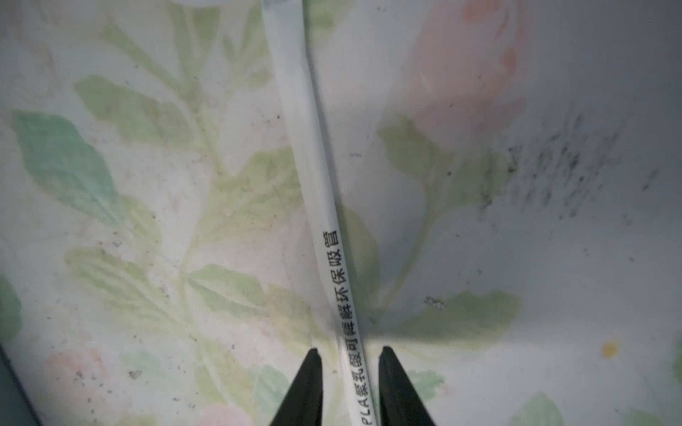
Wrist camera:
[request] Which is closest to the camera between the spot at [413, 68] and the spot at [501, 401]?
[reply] the spot at [413, 68]
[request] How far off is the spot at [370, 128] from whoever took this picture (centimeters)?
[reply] approx. 9.1 cm
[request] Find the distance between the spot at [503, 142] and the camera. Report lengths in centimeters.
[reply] approx. 9.0 cm
